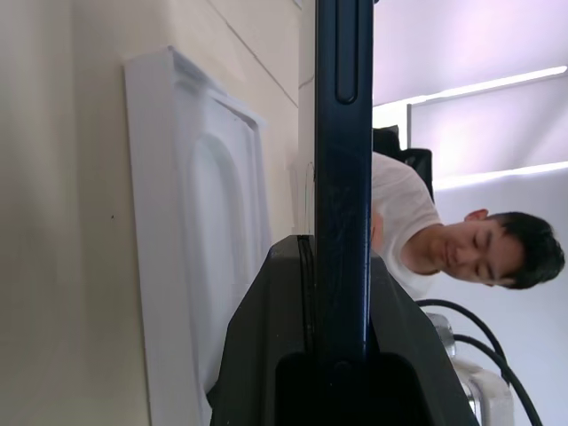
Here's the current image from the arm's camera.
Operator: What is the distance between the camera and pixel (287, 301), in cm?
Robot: 6.8 centimetres.
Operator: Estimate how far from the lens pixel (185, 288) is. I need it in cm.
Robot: 15.5 centimetres.
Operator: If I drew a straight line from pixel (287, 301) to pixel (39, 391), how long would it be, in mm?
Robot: 79 millimetres.
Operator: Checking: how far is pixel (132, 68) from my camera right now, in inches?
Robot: 5.9 inches.
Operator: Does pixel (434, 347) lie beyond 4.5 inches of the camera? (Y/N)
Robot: N.
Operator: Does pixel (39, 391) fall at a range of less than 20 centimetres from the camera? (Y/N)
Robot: Y.
